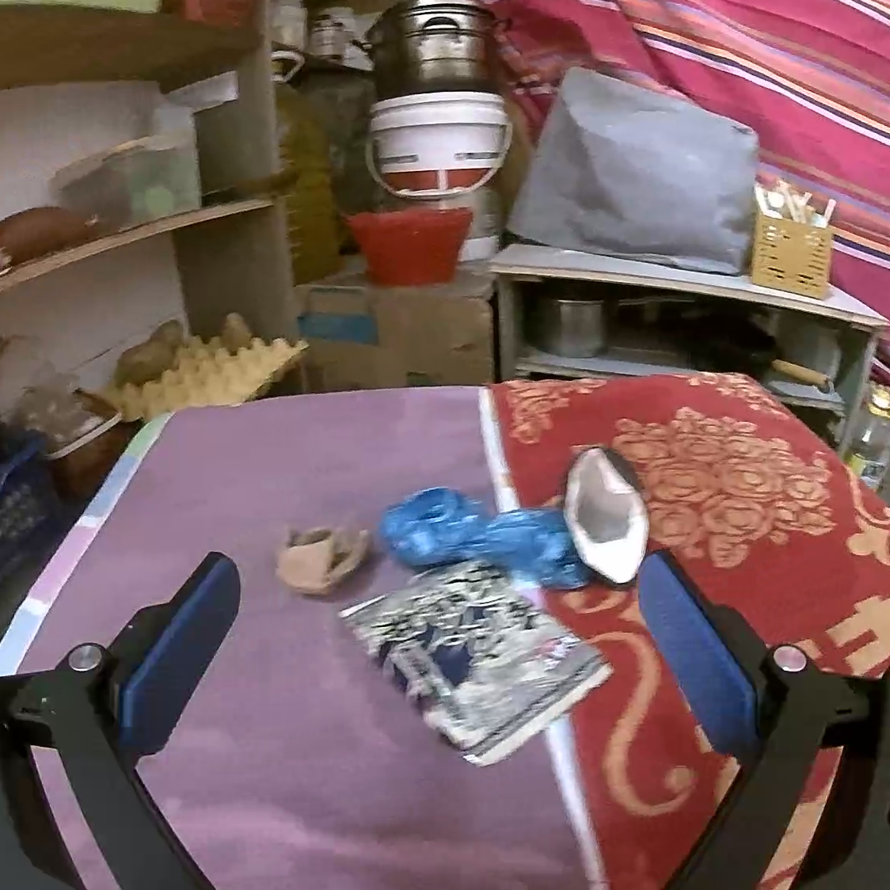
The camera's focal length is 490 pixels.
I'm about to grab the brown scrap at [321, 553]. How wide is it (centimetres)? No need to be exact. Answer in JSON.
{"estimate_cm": 5}
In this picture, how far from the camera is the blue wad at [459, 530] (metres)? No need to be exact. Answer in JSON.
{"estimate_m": 0.27}
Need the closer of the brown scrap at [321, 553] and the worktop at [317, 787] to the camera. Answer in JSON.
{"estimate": "worktop"}
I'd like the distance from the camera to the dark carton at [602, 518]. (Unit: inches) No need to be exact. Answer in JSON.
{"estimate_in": 10}
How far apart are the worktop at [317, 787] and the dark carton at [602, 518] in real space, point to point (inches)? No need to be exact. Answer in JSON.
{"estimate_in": 8}
